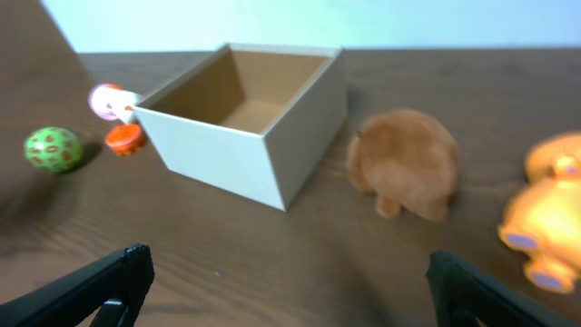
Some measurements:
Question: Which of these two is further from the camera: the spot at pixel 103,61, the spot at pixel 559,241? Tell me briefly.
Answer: The farther one is the spot at pixel 103,61.

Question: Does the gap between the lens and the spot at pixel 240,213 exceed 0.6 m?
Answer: nope

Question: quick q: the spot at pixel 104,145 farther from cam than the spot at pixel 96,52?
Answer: nope

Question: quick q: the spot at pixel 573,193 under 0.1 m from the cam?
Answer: nope

